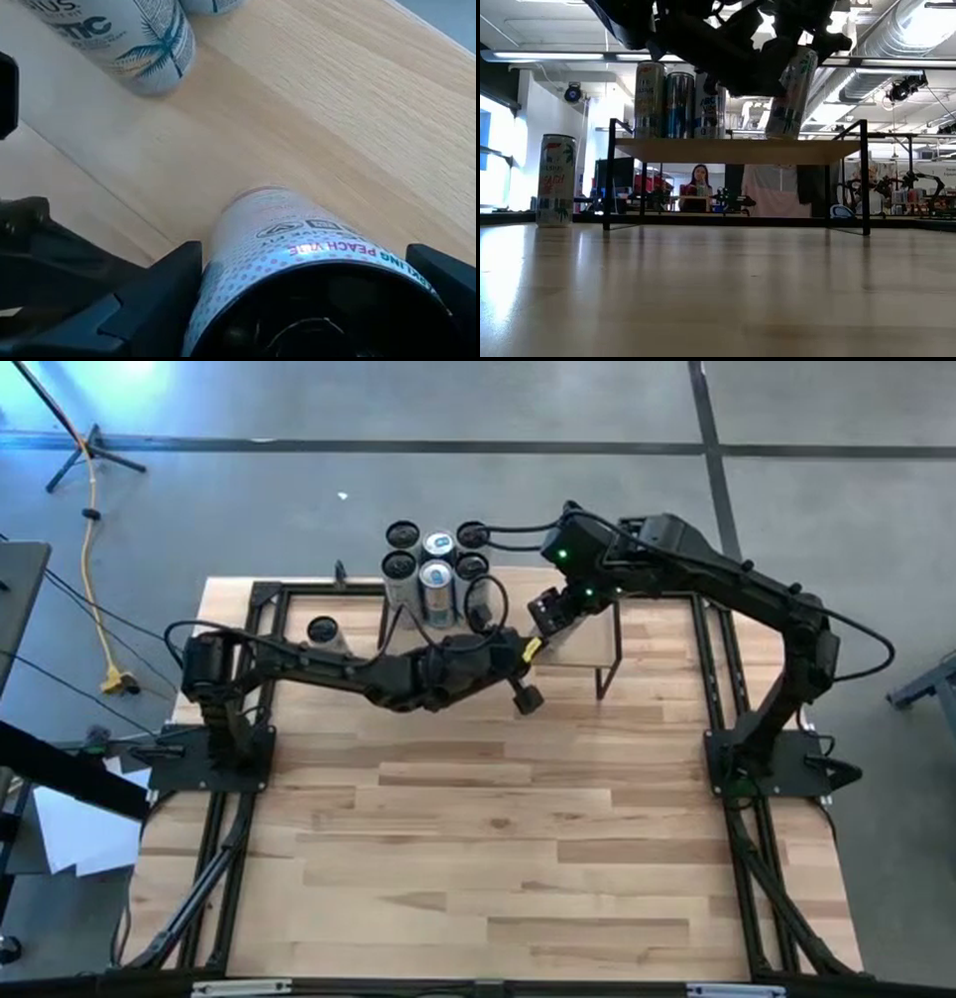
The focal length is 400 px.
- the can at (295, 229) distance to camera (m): 0.086
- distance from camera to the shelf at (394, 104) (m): 0.229
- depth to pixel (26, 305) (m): 0.138
